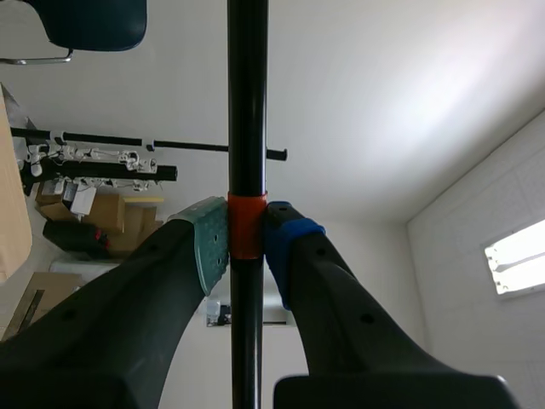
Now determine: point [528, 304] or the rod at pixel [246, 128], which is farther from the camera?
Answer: point [528, 304]
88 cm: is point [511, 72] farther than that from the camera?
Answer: Yep.
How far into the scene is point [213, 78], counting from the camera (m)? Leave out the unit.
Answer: 1.421
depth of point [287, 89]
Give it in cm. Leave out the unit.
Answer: 149.5
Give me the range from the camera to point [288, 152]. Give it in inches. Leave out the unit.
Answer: 74.6
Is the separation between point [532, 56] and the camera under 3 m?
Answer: Yep.
